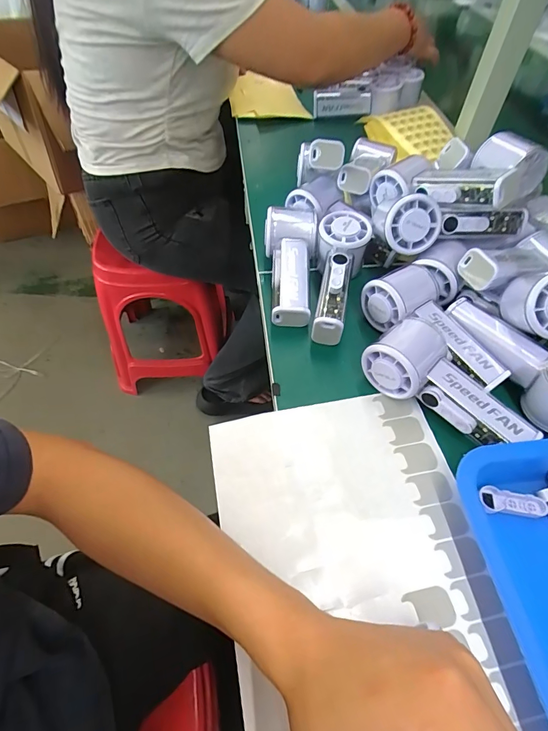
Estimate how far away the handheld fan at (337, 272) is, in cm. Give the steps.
Edges: (354, 210), (314, 342)
True size ≈ 15.1 cm
Apparent size = √((354 − 314)² + (342 − 210)²) = 138 px
Focal length ≈ 390 px
Distance = focal length × true size ÷ apparent size = 390 × 15.1 ÷ 138 = 42.7 cm
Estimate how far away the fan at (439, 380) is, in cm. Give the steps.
Edges: (406, 318), (529, 441)
True size ≈ 15.3 cm
Apparent size = √((529 − 406)² + (441 − 318)²) = 174 px
Distance = focal length × true size ÷ apparent size = 390 × 15.3 ÷ 174 = 34.3 cm
